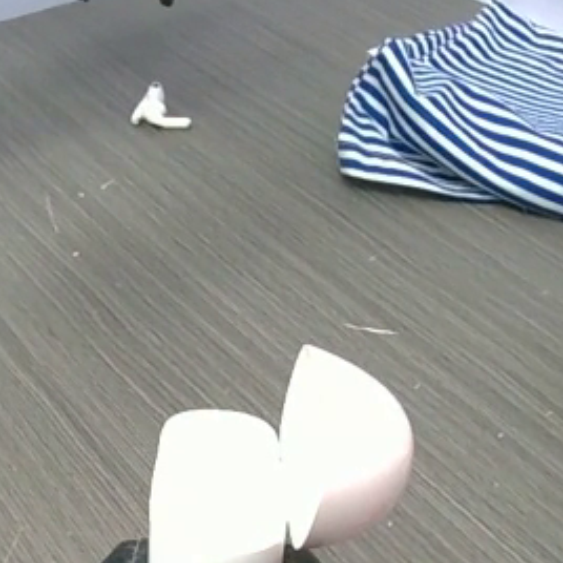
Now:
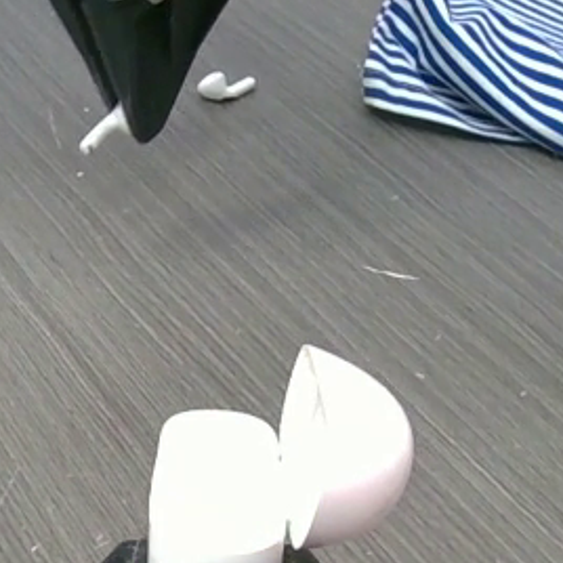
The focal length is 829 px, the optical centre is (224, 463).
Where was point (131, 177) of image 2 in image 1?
[123, 254]
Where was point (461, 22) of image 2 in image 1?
[426, 94]
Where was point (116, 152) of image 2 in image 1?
[110, 232]
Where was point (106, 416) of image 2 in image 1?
[103, 477]
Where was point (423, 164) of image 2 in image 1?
[398, 226]
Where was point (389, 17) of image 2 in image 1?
[359, 94]
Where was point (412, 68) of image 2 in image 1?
[384, 138]
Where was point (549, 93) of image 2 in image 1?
[514, 154]
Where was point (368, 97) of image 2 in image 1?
[344, 167]
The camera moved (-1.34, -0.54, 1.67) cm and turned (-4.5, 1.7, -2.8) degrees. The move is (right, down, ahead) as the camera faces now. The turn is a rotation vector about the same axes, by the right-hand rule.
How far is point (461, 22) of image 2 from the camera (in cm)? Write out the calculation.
Match in image 1: (426, 94)
Lens distortion: small
Corrected for the turn = (426, 94) rotated by (4.5, -1.7, 2.8) degrees = (427, 26)
Disparity in x = 427 - 461 = -34 px
Pixels from centre = 427 - 224 = 203 px
Depth = (focal length · move right - pixels from centre · move ahead) / disparity = (829 · (-1.34) - 203 · 1.67) / (-34) = (-1110.86 - 339.01) / (-34) = -1449.87 / (-34) = 42.6 cm
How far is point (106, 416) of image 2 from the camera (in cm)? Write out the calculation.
Match in image 1: (103, 477)
Lens distortion: small
Corrected for the turn = (103, 477) rotated by (4.5, -1.7, 2.8) degrees = (79, 405)
Disparity in x = 79 - 106 = -27 px
Pixels from centre = 79 - 224 = -145 px
Depth = (focal length · move right - pixels from centre · move ahead) / disparity = (829 · (-1.34) - (-145) · 1.67) / (-27) = (-1110.86 - (-242.15)) / (-27) = -868.71 / (-27) = 32.2 cm
